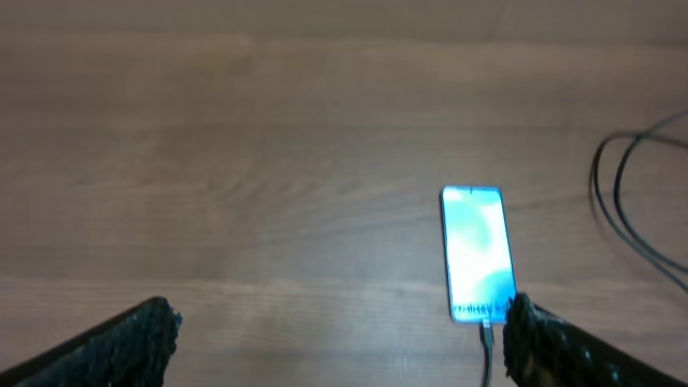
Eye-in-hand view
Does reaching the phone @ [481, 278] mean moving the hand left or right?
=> right
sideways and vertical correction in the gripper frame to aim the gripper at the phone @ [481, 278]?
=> 0.154 meters to the right, 0.187 meters down
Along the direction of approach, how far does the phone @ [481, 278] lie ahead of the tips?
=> 0.241 meters
